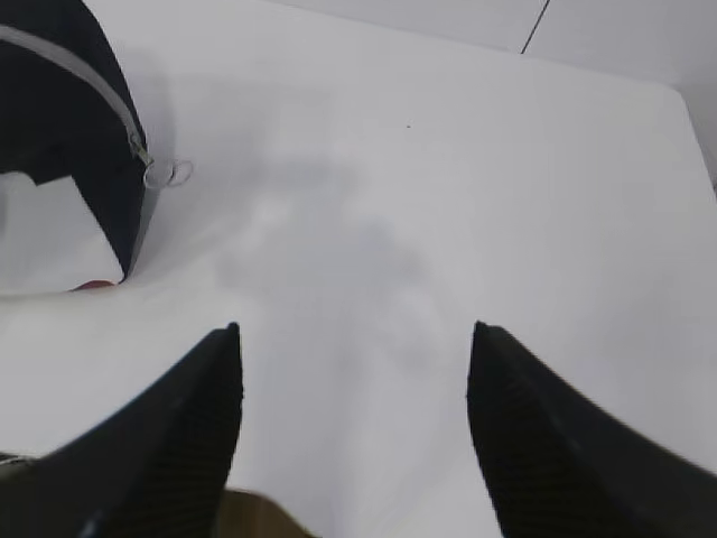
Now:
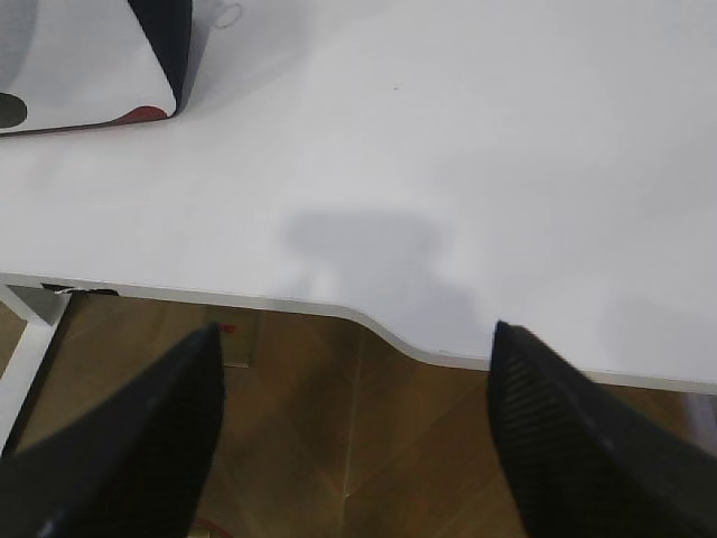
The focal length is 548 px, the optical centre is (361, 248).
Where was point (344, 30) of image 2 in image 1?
[283, 199]
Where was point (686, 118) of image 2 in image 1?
[557, 315]
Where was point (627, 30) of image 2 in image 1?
[522, 221]
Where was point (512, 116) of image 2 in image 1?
[418, 302]
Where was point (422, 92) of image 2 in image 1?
[346, 271]
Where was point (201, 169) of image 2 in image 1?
[141, 342]
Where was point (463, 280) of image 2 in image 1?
[361, 469]
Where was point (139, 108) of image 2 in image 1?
[87, 283]
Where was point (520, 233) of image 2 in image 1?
[412, 423]
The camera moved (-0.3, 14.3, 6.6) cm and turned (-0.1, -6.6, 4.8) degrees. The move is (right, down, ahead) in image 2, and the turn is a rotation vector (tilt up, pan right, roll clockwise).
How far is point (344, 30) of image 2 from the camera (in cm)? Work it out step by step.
In image 1: (283, 199)
Lens distortion: small
With the camera's turn undone = (283, 199) rotated by (0.1, 6.6, -4.8) degrees = (343, 203)
Shift in y = 203 - 30 = 173 px
Pixels from centre = 203 - 248 = -45 px
Depth = (focal length * move down - pixels from centre * move ahead) / shift = (548 * 14.3 - (-45) * 6.6) / 173 = (7836.4 - (-297)) / 173 = 8133.4 / 173 = 47.0 cm
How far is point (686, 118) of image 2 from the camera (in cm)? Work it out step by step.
In image 1: (557, 315)
Lens distortion: small
With the camera's turn undone = (557, 315) rotated by (0.1, 6.6, -4.8) degrees = (637, 297)
Shift in y = 297 - 118 = 179 px
Pixels from centre = 297 - 248 = 49 px
Depth = (focal length * move down - pixels from centre * move ahead) / shift = (548 * 14.3 - 49 * 6.6) / 179 = (7836.4 - 323.4) / 179 = 7513 / 179 = 42.0 cm
